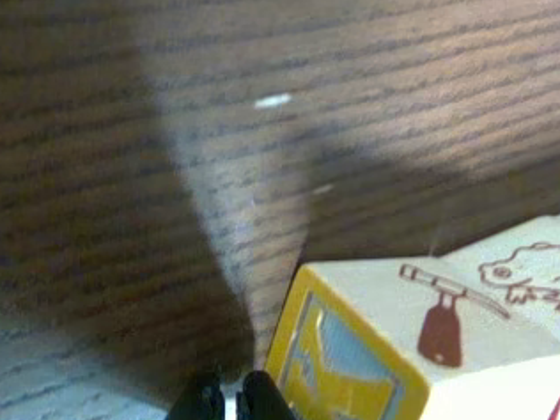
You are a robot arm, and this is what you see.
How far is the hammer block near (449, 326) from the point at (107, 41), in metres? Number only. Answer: 0.06
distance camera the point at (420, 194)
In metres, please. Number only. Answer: 0.10
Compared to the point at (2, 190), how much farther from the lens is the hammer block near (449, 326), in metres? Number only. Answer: 0.02
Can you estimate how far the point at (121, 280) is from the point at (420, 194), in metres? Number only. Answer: 0.05
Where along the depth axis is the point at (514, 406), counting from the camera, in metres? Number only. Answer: 0.09
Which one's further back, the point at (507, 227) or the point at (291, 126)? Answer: point at (507, 227)
